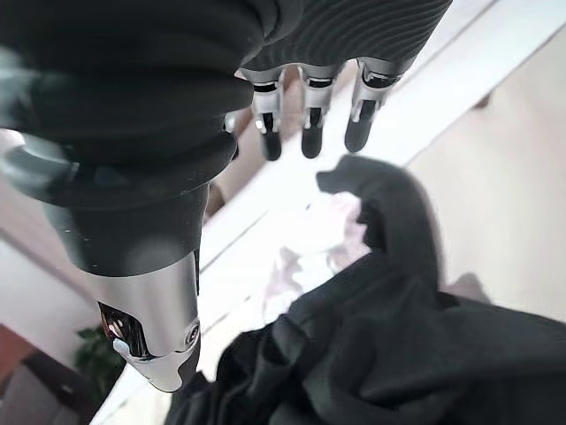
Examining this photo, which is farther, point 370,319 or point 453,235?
point 453,235

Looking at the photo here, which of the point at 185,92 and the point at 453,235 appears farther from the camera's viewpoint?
the point at 453,235

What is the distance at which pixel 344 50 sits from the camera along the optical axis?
0.092 meters

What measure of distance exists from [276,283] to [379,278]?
5.25 inches

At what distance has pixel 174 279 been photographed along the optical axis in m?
0.074

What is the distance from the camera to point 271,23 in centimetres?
6.2

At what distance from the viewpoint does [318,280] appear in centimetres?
29.3

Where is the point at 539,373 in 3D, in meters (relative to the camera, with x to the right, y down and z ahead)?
(0.136, 0.077, 0.142)

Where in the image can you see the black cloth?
(371, 353)

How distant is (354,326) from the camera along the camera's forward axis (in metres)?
0.185

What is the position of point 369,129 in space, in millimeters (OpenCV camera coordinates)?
(52, -52, 153)

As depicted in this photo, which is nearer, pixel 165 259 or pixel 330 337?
pixel 165 259

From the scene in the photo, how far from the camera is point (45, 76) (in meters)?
0.041

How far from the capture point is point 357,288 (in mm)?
205

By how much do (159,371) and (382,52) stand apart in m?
0.128

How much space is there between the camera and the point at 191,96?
51 mm

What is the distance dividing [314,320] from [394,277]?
0.226 ft

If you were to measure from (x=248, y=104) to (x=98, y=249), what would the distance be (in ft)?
0.158
